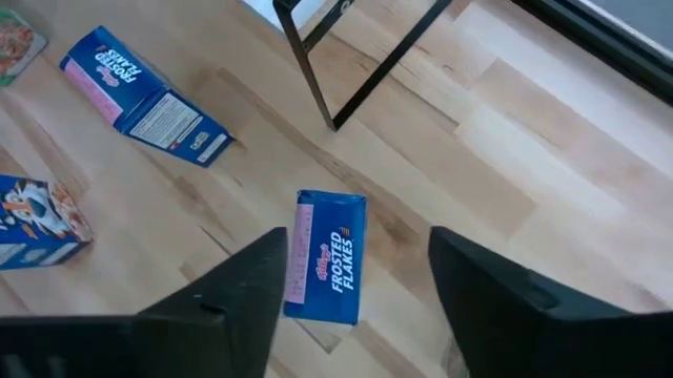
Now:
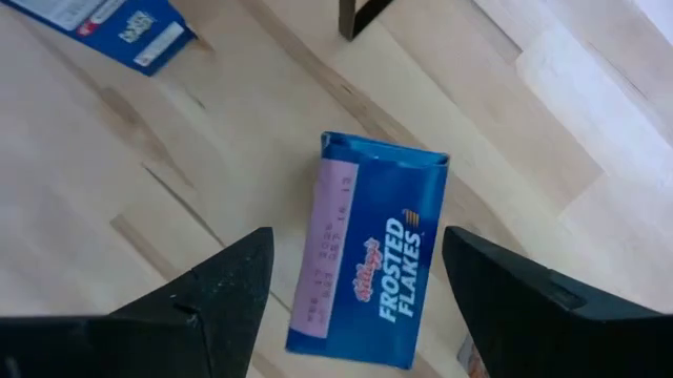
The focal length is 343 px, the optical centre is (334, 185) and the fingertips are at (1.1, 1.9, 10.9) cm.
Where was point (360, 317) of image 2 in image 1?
[321, 290]
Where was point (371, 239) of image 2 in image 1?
[323, 244]
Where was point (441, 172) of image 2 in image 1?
[363, 204]
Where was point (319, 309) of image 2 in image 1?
[298, 286]
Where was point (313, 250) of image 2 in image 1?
[294, 253]
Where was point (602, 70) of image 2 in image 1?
[521, 131]
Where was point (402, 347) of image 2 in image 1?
[349, 309]
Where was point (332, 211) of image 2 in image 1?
[302, 231]
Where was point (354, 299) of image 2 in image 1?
[317, 279]
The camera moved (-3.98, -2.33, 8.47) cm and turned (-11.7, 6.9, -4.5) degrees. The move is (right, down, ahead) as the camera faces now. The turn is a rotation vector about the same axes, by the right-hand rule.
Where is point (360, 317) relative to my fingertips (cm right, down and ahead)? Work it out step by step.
Same point in image 1: (321, 290)
Lens distortion: small
With the camera's turn undone = (321, 290) rotated by (11.7, -6.9, 4.5) degrees = (275, 215)
Shift in y = 215 − 317 = -102 px
Pixels from centre = 215 − 185 = 30 px
Depth = (focal length × move down − pixels from centre × move ahead) ÷ shift = (343 × (-2.33) − 30 × 8.47) ÷ (-102) = (-799.19 − 254.1) ÷ (-102) = -1053.29 ÷ (-102) = 10.3 cm
Right of the camera = (x − centre x) × depth ÷ focal length = (360 − 334) × 10.3 ÷ 343 = 0.8 cm
Down from the camera = (y − centre y) × depth ÷ focal length = (317 − 185) × 10.3 ÷ 343 = 4.0 cm
From the fingertips = (right, down, depth) − fingertips = (0.8, 4.0, 10.3) − (1.1, 1.9, 10.9) = (-0.3, 2.1, -0.6) cm
Is that point where the fingertips would close? no
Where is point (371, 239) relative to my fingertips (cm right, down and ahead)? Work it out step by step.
Same point in image 1: (323, 244)
Lens distortion: small
With the camera's turn undone = (323, 244) rotated by (11.7, -6.9, 4.5) degrees = (280, 171)
Shift in x = 280 − 371 = -91 px
Pixels from centre = 280 − 334 = -54 px
Depth = (focal length × move right − pixels from centre × move ahead) ÷ shift = (343 × (-3.98) − (-54) × 8.47) ÷ (-91) = (-1365.14 − (-457.38)) ÷ (-91) = -907.76 ÷ (-91) = 10.0 cm
Right of the camera = (x − centre x) × depth ÷ focal length = (371 − 334) × 10.0 ÷ 343 = 1.1 cm
Down from the camera = (y − centre y) × depth ÷ focal length = (239 − 185) × 10.0 ÷ 343 = 1.6 cm
From the fingertips = (right, down, depth) − fingertips = (1.1, 1.6, 10.0) − (1.1, 1.9, 10.9) = (0.0, -0.3, -0.9) cm
Is that point where the fingertips would close? yes
